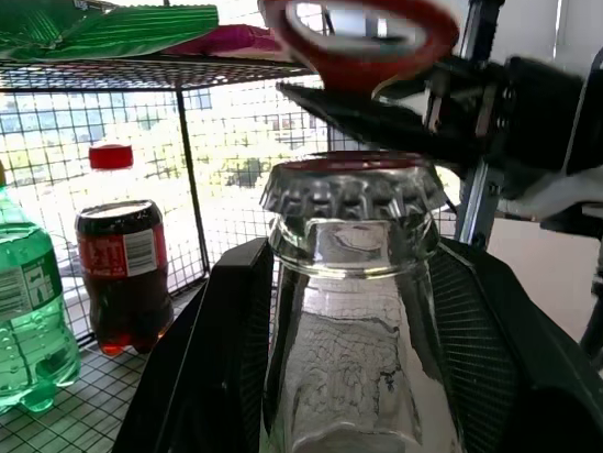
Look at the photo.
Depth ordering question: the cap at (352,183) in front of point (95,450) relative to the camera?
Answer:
Yes
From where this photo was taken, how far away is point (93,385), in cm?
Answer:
Depth: 31.4 cm.
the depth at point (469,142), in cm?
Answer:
I'd say 15.6 cm.
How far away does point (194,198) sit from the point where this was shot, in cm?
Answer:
I'd estimate 47.9 cm.
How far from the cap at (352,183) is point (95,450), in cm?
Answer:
Roughly 26.1 cm.
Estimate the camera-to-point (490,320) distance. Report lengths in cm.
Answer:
It's 6.7 cm away.
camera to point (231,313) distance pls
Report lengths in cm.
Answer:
Approximately 7.4 cm.
